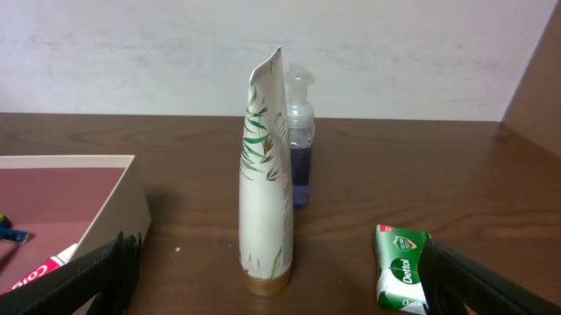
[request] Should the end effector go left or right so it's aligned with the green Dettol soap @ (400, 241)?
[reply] Right, I think.
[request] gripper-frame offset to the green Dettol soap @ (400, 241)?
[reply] Go 12.4 cm right, 13.0 cm down and 15.7 cm forward.
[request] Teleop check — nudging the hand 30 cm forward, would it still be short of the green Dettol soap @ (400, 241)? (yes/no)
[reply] no
